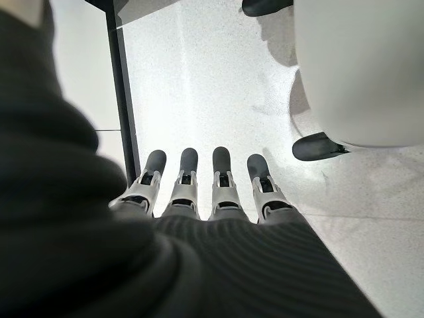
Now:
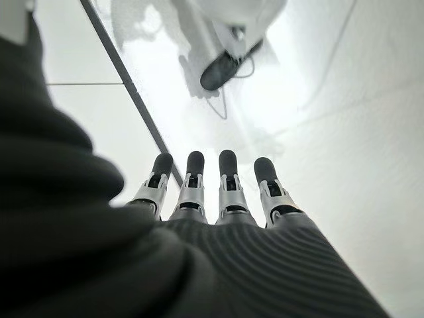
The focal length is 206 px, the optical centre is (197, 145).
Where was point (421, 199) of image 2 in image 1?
out of view
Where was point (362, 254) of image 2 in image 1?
out of view
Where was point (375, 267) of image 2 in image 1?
out of view
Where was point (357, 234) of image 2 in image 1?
out of view
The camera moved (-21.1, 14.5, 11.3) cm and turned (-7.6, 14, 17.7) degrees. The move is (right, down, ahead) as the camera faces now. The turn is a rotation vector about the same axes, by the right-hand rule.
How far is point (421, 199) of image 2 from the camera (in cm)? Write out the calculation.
In image 1: out of view, so can't triangulate
Estimated depth ≈ 52.8 cm
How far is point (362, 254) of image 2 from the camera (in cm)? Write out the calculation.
In image 1: out of view, so can't triangulate
Estimated depth ≈ 57.9 cm
